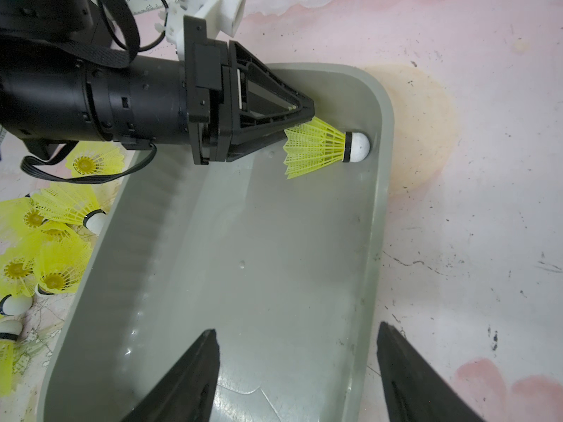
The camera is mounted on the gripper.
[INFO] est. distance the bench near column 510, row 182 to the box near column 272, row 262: 0.215 m.
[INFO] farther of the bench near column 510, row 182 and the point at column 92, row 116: The bench near column 510, row 182.
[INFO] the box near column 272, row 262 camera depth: 0.234 m.
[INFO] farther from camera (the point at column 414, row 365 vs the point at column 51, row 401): The point at column 51, row 401.
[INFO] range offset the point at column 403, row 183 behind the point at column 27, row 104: 0.066 m.
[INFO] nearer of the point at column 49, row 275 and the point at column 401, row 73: The point at column 401, row 73.
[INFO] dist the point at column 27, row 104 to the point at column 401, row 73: 0.303 m.
